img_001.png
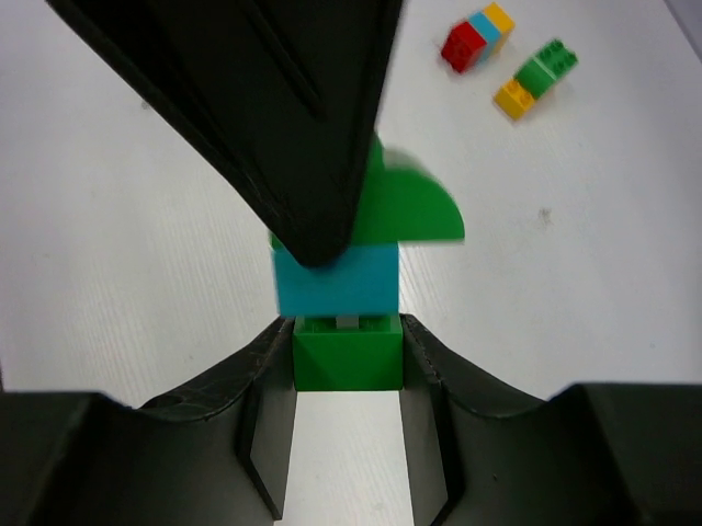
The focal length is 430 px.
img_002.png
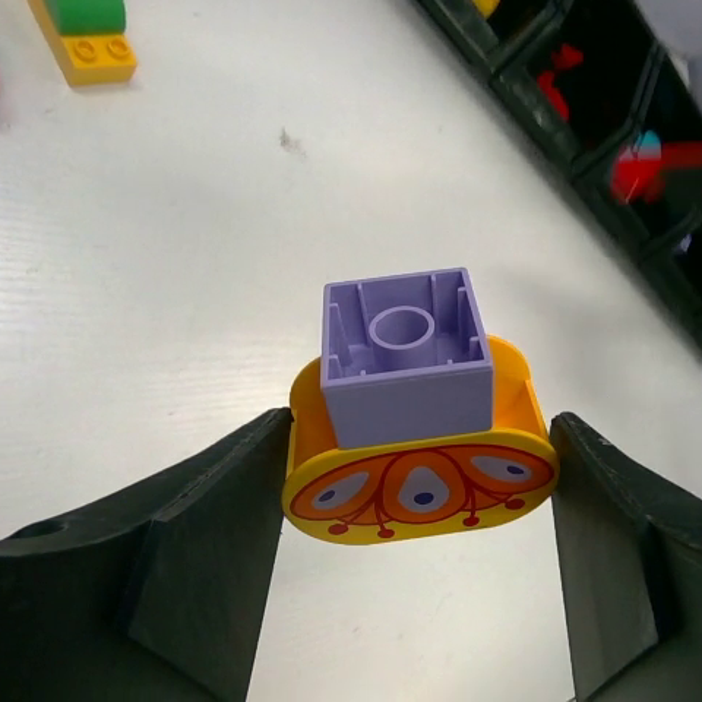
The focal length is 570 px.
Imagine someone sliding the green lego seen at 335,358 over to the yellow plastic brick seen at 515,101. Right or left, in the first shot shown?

right

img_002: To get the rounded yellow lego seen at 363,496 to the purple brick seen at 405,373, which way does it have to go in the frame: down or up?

up

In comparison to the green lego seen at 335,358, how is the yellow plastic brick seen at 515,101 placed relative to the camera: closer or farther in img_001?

farther

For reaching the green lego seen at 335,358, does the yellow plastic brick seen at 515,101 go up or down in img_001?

down

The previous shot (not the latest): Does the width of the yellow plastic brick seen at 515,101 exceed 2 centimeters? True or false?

true

